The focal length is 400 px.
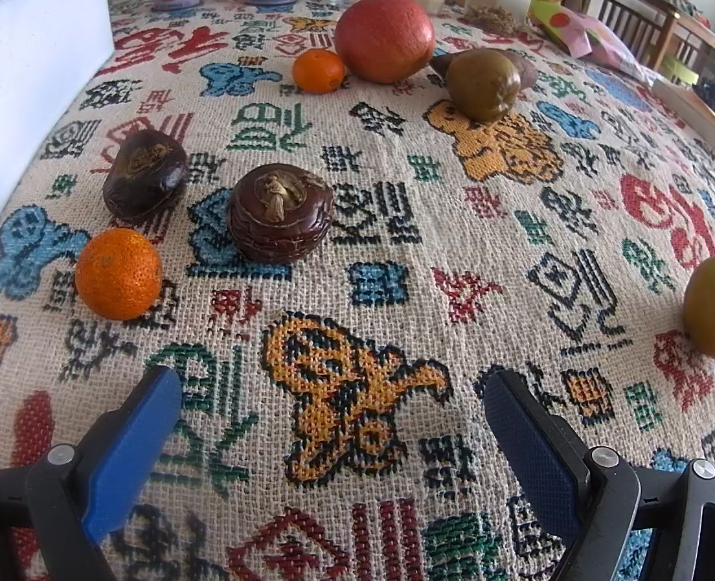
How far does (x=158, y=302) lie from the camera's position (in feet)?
0.431

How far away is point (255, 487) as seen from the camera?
101mm

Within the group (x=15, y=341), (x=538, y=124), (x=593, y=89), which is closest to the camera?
(x=15, y=341)

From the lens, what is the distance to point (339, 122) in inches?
8.41

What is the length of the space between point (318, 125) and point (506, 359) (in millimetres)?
158

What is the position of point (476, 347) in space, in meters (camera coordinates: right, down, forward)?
(0.043, 0.021, 0.139)

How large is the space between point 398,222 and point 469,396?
7.9 centimetres

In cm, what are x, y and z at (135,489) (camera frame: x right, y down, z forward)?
(-4.9, 4.7, 7.3)

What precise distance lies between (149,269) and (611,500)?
14.0 centimetres

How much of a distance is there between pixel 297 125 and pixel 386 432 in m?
0.170

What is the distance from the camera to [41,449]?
9.1 centimetres

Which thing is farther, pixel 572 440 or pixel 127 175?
pixel 127 175

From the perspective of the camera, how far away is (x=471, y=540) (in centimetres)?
9.7

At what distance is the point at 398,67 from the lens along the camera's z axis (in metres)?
0.229

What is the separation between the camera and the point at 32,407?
0.098 m

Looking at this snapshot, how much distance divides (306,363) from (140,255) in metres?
0.065

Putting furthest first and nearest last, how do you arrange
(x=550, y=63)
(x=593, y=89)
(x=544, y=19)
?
(x=544, y=19), (x=550, y=63), (x=593, y=89)

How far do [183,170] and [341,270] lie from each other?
7.5cm

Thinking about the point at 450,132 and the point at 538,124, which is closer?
the point at 450,132

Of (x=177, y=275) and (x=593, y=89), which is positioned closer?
(x=177, y=275)

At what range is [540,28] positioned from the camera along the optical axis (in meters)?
0.450

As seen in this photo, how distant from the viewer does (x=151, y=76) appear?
236 millimetres

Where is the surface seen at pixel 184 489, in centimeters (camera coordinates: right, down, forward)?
(-4.8, 5.8, 9.7)
